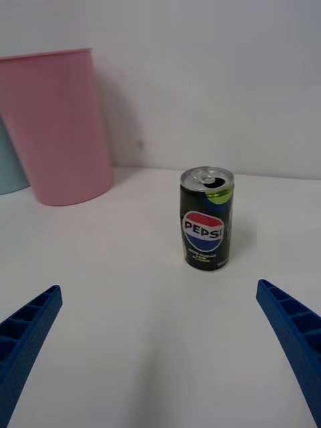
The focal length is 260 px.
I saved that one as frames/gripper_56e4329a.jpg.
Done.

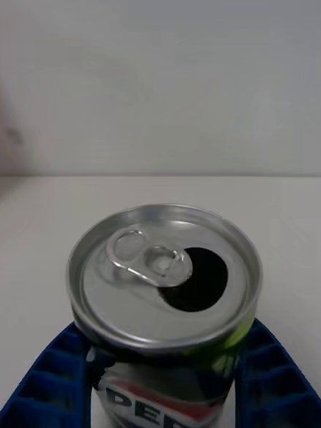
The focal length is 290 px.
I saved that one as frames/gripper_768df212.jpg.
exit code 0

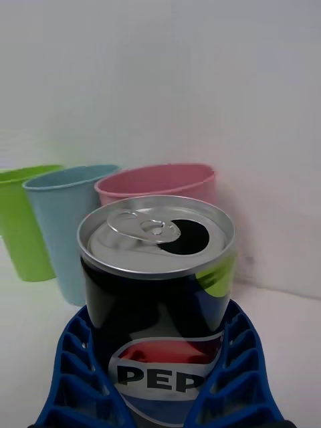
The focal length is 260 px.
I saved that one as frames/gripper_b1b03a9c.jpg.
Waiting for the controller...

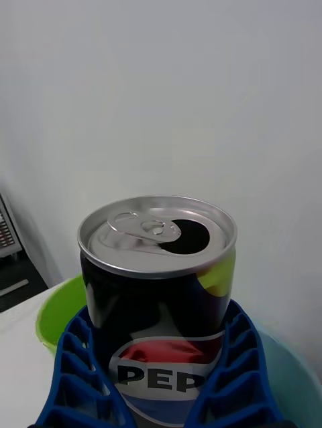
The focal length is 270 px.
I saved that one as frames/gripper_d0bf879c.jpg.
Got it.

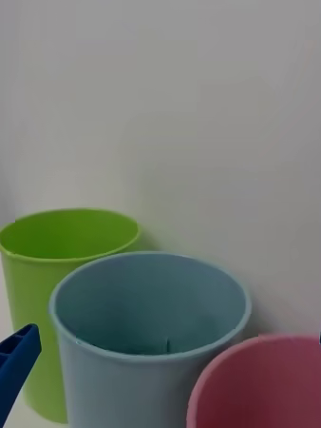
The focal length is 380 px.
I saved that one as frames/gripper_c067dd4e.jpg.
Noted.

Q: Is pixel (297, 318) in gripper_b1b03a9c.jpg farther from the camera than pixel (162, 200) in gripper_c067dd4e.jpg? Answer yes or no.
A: No
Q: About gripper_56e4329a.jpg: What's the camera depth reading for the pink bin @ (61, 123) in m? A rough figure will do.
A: 0.38
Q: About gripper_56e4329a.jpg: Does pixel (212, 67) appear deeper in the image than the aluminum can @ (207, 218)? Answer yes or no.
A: Yes
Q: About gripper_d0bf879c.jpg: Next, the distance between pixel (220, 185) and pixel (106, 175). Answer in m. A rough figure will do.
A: 0.24
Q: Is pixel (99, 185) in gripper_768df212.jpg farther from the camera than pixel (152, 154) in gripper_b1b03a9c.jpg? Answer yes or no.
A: No
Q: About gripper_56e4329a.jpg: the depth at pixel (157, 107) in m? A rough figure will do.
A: 0.47
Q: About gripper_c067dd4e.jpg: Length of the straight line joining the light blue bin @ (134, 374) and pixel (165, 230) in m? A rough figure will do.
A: 0.23
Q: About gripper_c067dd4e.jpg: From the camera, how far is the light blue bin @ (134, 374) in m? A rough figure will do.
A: 0.24
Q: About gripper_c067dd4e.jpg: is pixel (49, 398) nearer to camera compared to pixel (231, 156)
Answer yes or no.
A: No
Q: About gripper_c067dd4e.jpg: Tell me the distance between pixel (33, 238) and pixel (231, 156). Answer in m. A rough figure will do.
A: 0.29
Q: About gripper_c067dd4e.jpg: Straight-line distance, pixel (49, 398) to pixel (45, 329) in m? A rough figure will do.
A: 0.10
